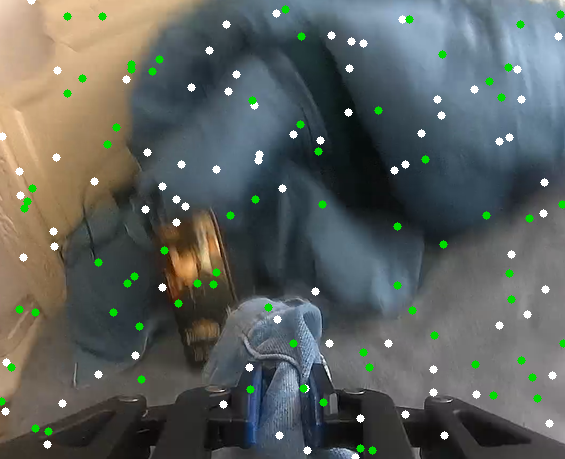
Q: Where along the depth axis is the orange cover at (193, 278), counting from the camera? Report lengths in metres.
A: 0.357
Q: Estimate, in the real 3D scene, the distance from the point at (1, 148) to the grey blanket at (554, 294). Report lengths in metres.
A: 0.882
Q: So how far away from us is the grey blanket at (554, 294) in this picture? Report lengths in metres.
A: 0.281
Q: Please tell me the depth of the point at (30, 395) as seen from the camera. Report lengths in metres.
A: 0.369
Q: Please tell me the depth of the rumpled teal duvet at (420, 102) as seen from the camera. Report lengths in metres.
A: 0.344
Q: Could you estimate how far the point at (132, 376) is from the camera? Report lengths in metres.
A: 0.364
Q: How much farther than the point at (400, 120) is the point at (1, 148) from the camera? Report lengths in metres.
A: 0.274
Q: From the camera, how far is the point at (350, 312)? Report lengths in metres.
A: 0.336
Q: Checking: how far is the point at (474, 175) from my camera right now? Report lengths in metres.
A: 0.372
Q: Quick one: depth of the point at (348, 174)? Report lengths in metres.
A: 0.427
